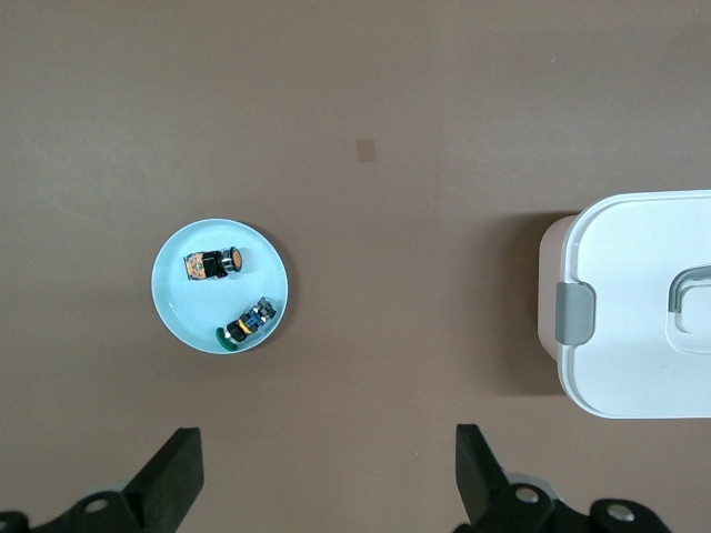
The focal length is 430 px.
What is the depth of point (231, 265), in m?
0.561
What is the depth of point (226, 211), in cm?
58.0
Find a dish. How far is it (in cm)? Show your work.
Location: (183, 305)
Endpoints: (151, 287), (288, 287)
Span in pixels = 288 − 151 = 137 px
True span ≈ 18.6 cm
Depth = focal length × true span / span in pixels = 430 × 18.6 / 137 = 58.4 cm
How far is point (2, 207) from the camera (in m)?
0.584
